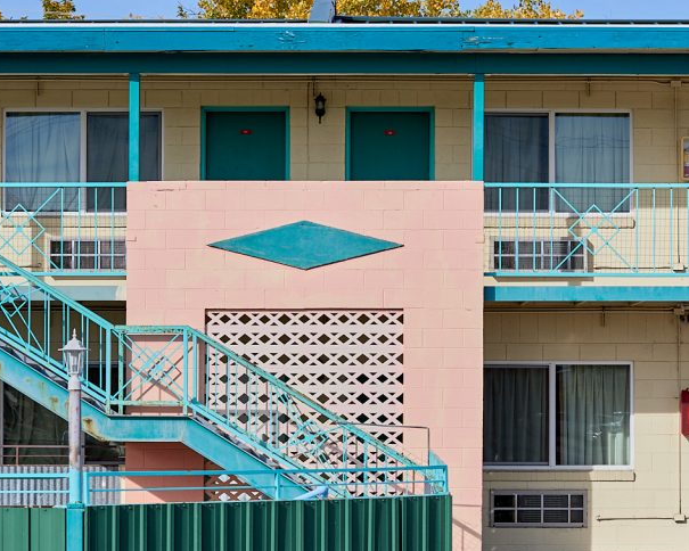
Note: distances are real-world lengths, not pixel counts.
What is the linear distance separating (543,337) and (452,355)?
2.22 meters

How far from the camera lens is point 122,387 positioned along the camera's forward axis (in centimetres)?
1355

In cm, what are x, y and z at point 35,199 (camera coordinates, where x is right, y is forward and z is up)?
(-356, 1733, 87)

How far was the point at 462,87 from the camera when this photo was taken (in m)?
17.1

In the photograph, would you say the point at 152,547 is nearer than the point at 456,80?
Yes

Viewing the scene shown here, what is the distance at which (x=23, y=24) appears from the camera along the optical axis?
16.1 metres

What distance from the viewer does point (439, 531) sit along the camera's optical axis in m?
11.0

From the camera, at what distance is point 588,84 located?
1707cm

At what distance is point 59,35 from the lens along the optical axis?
1529 centimetres

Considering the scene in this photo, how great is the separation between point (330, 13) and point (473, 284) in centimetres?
511

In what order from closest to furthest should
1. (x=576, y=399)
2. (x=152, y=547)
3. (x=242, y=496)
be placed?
1. (x=152, y=547)
2. (x=242, y=496)
3. (x=576, y=399)

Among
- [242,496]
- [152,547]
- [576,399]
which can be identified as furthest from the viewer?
[576,399]

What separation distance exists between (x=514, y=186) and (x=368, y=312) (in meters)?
2.06

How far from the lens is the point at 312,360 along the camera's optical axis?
49.1 feet

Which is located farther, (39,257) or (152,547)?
(39,257)

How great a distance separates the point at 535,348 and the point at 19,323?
19.0 ft

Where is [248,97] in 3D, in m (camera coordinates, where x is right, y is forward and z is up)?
(-1.10, 17.22, 2.05)

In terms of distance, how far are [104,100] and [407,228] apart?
439cm

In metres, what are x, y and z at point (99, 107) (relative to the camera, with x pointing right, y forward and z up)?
(-2.83, 17.33, 1.94)

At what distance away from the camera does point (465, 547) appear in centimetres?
1503

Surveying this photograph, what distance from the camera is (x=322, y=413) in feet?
43.6

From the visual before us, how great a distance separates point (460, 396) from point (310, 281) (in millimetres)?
1907

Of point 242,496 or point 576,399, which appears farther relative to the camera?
point 576,399
